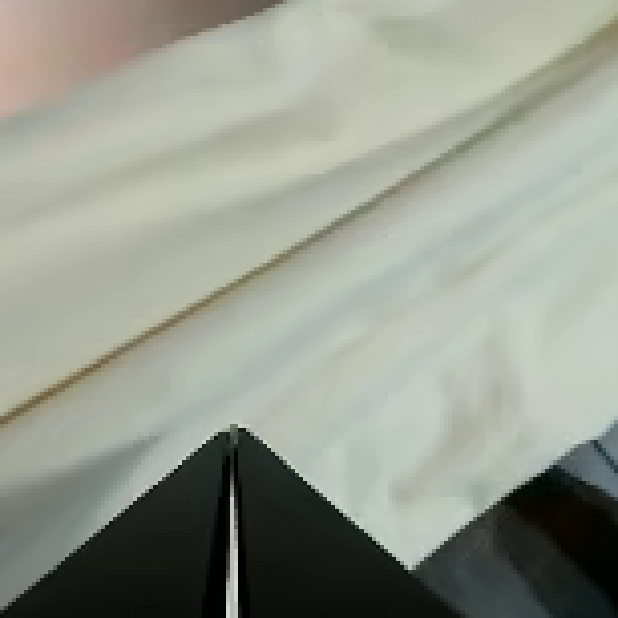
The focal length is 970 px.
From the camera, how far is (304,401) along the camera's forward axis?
247 mm

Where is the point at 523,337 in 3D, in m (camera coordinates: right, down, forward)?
(0.065, 0.009, 0.304)

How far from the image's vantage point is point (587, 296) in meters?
0.327

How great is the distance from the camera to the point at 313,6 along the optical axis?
0.740 feet

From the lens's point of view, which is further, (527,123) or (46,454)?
(527,123)

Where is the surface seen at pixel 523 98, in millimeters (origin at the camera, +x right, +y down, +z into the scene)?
(62, -61, 288)

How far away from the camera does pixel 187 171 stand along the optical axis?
0.209 metres

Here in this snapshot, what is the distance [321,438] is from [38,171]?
108 mm

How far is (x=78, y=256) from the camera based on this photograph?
195 millimetres

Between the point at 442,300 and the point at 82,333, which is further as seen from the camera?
the point at 442,300

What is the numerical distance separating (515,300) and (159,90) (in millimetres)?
144

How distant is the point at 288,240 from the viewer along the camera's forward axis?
0.770 feet

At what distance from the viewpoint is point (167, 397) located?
21.3cm

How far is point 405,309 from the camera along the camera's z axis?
0.265 meters

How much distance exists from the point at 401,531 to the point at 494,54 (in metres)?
0.137

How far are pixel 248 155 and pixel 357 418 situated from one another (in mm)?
82

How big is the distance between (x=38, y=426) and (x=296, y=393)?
71 millimetres

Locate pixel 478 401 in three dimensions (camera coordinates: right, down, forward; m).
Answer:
(0.051, 0.028, 0.295)

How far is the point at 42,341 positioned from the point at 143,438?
0.034 meters

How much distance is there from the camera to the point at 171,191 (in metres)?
0.207

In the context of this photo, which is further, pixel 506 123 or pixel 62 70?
pixel 506 123
